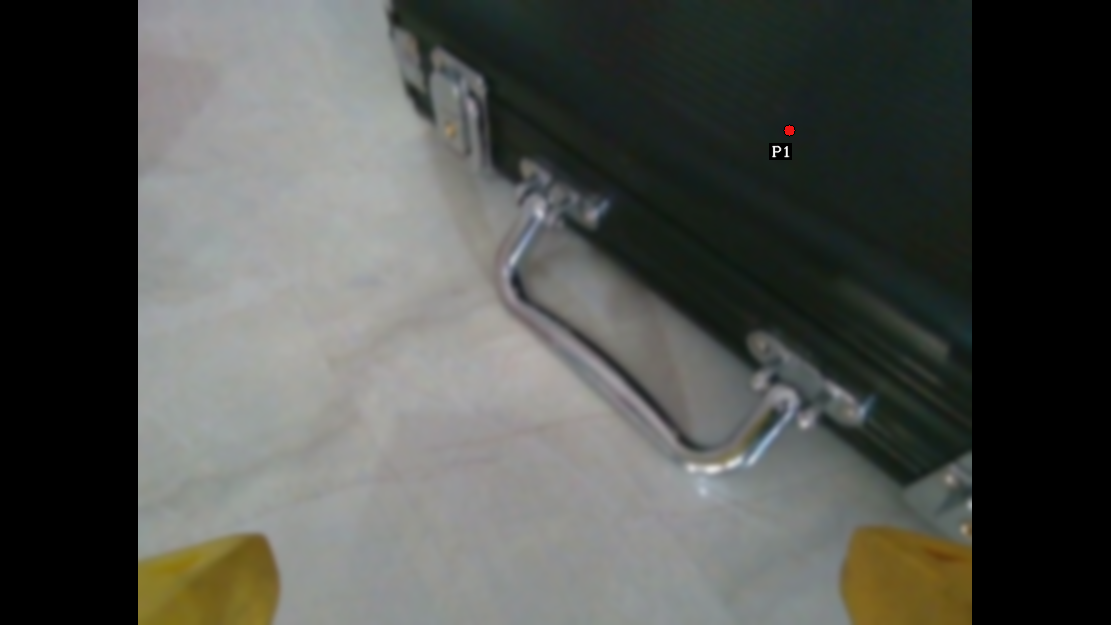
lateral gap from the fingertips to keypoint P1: Right: 6.0 centimeters.
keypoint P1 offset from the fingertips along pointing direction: 8.9 centimeters.
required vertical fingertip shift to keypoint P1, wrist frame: Up: 5.9 centimeters.
